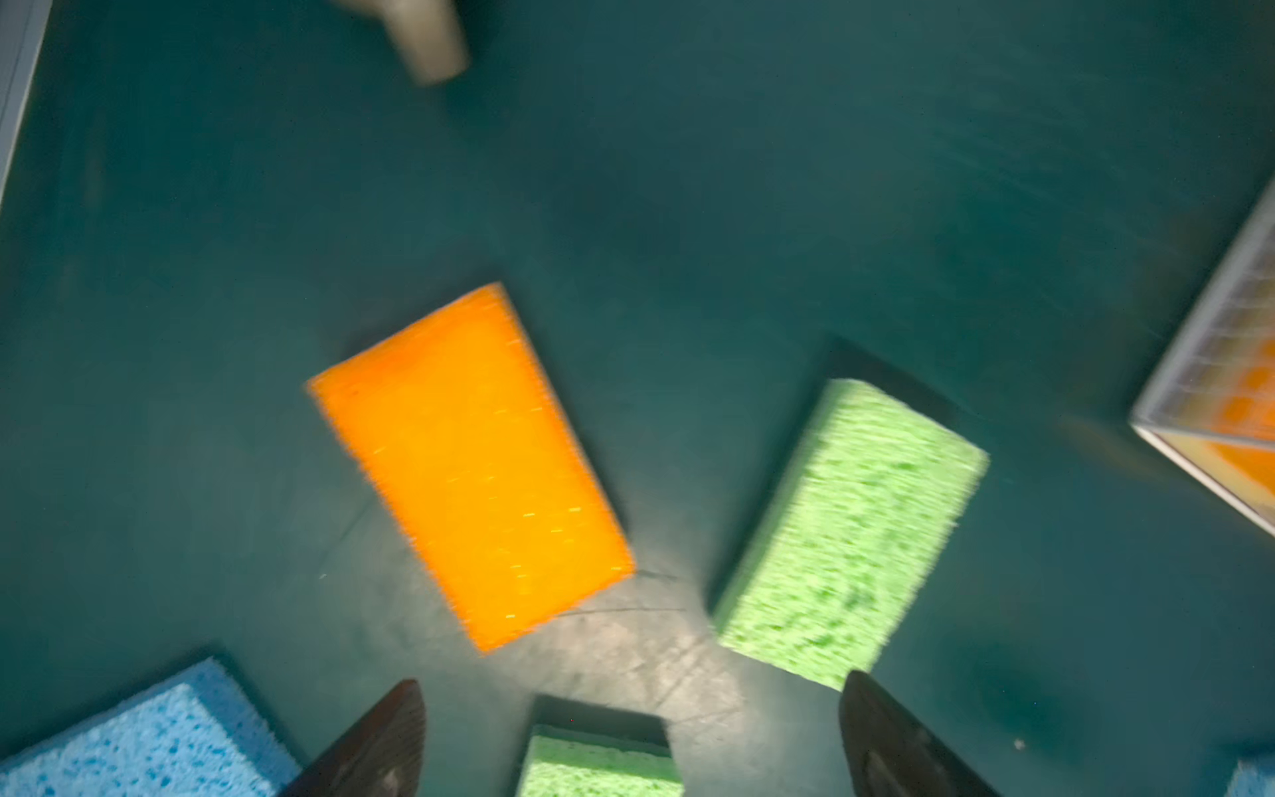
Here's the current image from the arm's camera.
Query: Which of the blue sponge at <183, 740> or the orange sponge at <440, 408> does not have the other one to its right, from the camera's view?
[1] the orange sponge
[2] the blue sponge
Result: 1
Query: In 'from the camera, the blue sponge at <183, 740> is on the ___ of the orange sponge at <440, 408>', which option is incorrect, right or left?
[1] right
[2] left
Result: 1
